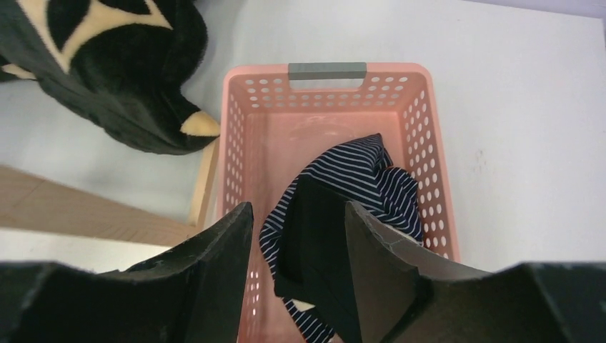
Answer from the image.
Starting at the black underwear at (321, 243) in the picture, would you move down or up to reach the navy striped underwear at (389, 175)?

Up.

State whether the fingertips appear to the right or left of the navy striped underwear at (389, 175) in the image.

Left.

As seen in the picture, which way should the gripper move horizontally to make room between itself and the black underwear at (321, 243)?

Left.

